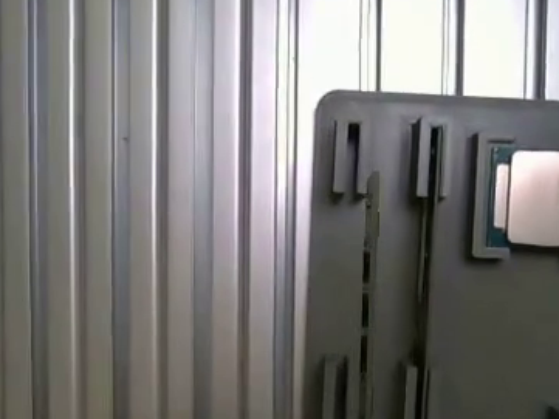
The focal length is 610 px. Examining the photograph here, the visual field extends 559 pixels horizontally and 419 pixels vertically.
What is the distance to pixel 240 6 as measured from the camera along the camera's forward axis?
0.303 metres

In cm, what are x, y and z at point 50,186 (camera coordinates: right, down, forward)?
(-11.1, -1.1, 30.3)

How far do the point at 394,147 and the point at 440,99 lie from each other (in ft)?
0.102

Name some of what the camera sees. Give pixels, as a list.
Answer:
- ram [372, 337]

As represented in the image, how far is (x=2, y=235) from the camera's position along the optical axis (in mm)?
302

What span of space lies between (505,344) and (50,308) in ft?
0.720

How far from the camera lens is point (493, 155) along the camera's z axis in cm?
27.3

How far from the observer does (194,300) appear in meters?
0.295

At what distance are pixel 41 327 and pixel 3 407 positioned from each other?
0.143ft

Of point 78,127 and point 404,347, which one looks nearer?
point 404,347

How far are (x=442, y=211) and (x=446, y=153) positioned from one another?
1.28 inches

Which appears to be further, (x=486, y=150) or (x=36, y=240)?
(x=36, y=240)

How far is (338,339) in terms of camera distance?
0.284 meters

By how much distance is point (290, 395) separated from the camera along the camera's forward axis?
289 millimetres

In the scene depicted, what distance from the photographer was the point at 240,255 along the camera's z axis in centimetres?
29.6

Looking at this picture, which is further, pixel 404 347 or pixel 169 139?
pixel 169 139

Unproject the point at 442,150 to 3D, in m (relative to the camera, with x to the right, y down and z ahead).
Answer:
(0.070, -0.025, 0.261)

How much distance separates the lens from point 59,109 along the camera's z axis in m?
0.305
